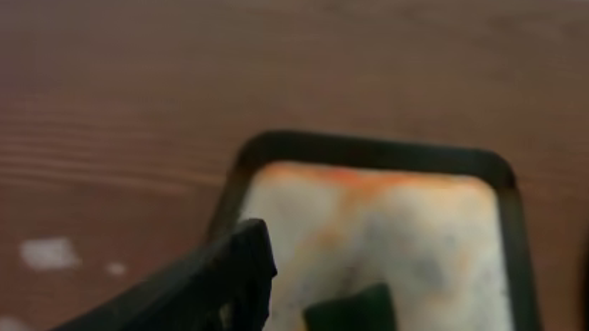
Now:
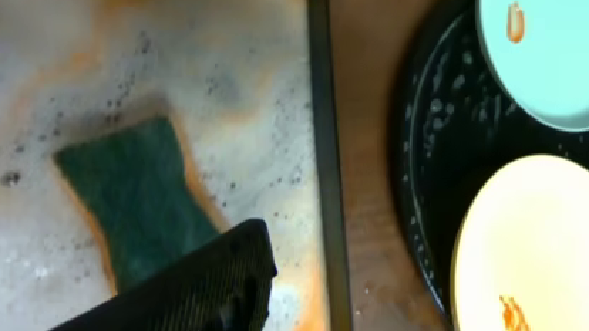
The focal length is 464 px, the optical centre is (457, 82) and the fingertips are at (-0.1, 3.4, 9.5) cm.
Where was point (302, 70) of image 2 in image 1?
[496, 258]
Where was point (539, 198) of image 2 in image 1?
out of view
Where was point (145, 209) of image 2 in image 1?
out of view
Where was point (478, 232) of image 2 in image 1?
out of view
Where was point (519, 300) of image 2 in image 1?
out of view
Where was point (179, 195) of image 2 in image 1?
out of view
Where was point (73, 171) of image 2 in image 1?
[315, 325]
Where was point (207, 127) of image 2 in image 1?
[415, 304]
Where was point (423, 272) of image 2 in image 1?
out of view
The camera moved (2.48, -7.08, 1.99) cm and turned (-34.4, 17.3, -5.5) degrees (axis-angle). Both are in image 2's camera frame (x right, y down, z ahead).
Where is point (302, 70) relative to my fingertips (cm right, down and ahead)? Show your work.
In image 1: (496, 258)
Lens distortion: small
With the camera's turn undone = (496, 258) rotated by (34.4, -17.3, 5.5) degrees = (348, -36)
Shift in y = -36 - 70 = -106 px
Pixels from centre = -36 - 82 = -118 px
Depth = (focal length * move down - pixels from centre * move ahead) / shift = (464 * (-7.08) - (-118) * 1.99) / (-106) = (-3285.12 - (-234.82)) / (-106) = -3050.3 / (-106) = 28.8 cm
Right of the camera = (x - centre x) * depth / focal length = (302 - 457) * 28.8 / 464 = -9.6 cm
Down from the camera = (y - centre y) * depth / focal length = (70 - 82) * 28.8 / 464 = -0.7 cm
Offset = (right, down, depth) - fingertips = (-9.6, -0.7, 28.8) - (-0.1, 3.4, 9.5) = (-9.5, -4.1, 19.3) cm
Would the fingertips close on that exact spot? no
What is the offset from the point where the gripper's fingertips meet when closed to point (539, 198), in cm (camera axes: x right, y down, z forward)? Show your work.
In image 1: out of view, so can't triangulate
Estimated depth: about 35.1 cm
Right of the camera = (x - centre x) * depth / focal length = (539 - 457) * 35.1 / 464 = 6.2 cm
Down from the camera = (y - centre y) * depth / focal length = (198 - 82) * 35.1 / 464 = 8.8 cm
Offset = (right, down, depth) - fingertips = (6.2, 8.8, 35.1) - (-0.1, 3.4, 9.5) = (6.3, 5.4, 25.6) cm
Would the fingertips close on that exact spot? no
